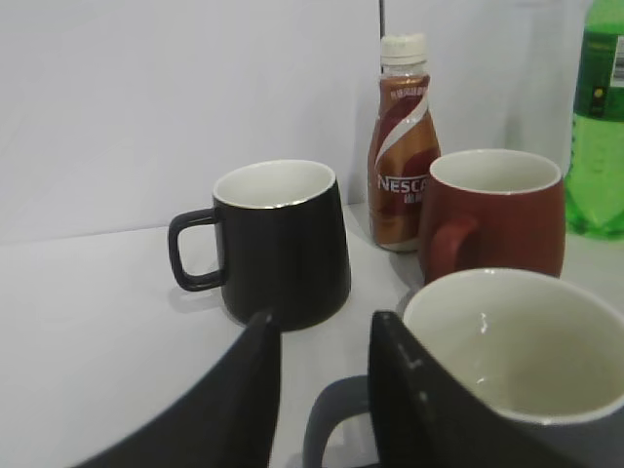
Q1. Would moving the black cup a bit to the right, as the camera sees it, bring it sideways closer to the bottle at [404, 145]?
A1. yes

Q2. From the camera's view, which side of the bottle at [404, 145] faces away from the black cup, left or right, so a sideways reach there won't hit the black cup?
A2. right

